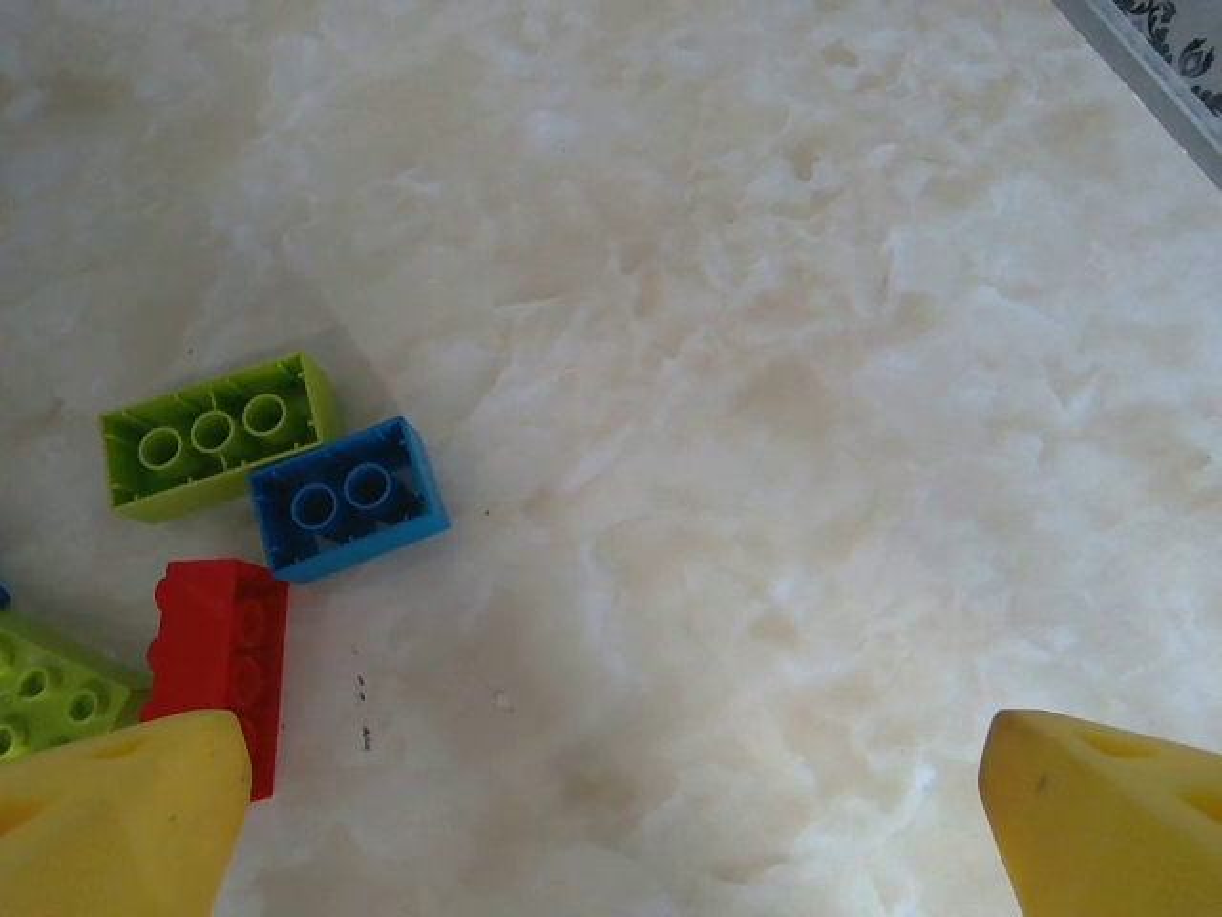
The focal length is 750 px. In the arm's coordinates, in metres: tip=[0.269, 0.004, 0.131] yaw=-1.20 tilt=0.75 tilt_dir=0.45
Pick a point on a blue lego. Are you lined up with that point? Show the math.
Blue lego: pixel (348, 497)
Spot straight below the gripper: (646, 718)
Error right in the image ≈ -0.082 m
Error up in the image ≈ 0.060 m
Image right, in the arm's axes = (cos(yaw), sin(yaw)) = (cos(-1.20), sin(-1.20)) = (0.362, -0.932)
Image up, in the arm's axes = (-sin(yaw), cos(yaw)) = (0.932, 0.362)
Move = error right * image right + error up * image up = -0.082 * (0.362, -0.932) + 0.060 * (0.932, 0.362) = (0.026, 0.098) m
Target = tip + move = (0.269, 0.004) + (0.026, 0.098) = (0.295, 0.102) m
Length of the move = sqrt(0.026^2 + 0.098^2) = 0.101 m
Lined up (within 0.02 m)? 0.101 >= 0.02, so no
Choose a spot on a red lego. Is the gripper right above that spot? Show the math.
Red lego: pixel (224, 660)
Spot straight below the gripper: (646, 718)
Error right in the image ≈ -0.107 m
Error up in the image ≈ 0.015 m
Image right, in the arm's axes = (cos(yaw), sin(yaw)) = (cos(-1.20), sin(-1.20)) = (0.362, -0.932)
Image up, in the arm's axes = (-sin(yaw), cos(yaw)) = (0.932, 0.362)
Move = error right * image right + error up * image up = -0.107 * (0.362, -0.932) + 0.015 * (0.932, 0.362) = (-0.025, 0.105) m
Target = tip + move = (0.269, 0.004) + (-0.025, 0.105) = (0.244, 0.109) m
Length of the move = sqrt((-0.025)^2 + 0.105^2) = 0.108 m
Lined up (within 0.02 m)? 0.108 >= 0.02, so no
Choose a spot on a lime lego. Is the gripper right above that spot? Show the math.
Lime lego: pixel (214, 432)
Spot straight below the gripper: (646, 718)
Error right in the image ≈ -0.128 m
Error up in the image ≈ 0.082 m
Image right, in the arm's axes = (cos(yaw), sin(yaw)) = (cos(-1.20), sin(-1.20)) = (0.362, -0.932)
Image up, in the arm's axes = (-sin(yaw), cos(yaw)) = (0.932, 0.362)
Move = error right * image right + error up * image up = -0.128 * (0.362, -0.932) + 0.082 * (0.932, 0.362) = (0.030, 0.149) m
Target = tip + move = (0.269, 0.004) + (0.030, 0.149) = (0.299, 0.153) m
Length of the move = sqrt(0.030^2 + 0.149^2) = 0.152 m
Lined up (within 0.02 m)? 0.152 >= 0.02, so no
